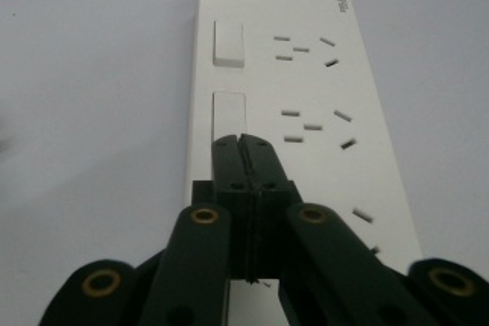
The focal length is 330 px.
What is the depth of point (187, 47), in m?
0.187
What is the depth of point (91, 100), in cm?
16.4
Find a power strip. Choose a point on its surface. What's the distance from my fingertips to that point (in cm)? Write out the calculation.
Where the fingertips would meet: pixel (233, 166), depth ≈ 11.4 cm
Power strip: pixel (284, 90), depth ≈ 14.6 cm
Ahead = object depth - fingertip depth = 14.6 - 11.4 = 3.2 cm
Right of the fingertips ≈ 2.6 cm
Down from the fingertips ≈ -3.1 cm
Straight-line distance = √(ahead² + right² + down²) = √(3.2² + 2.6² + (-3.1)²) = 5.2 cm
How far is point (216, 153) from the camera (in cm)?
9.5
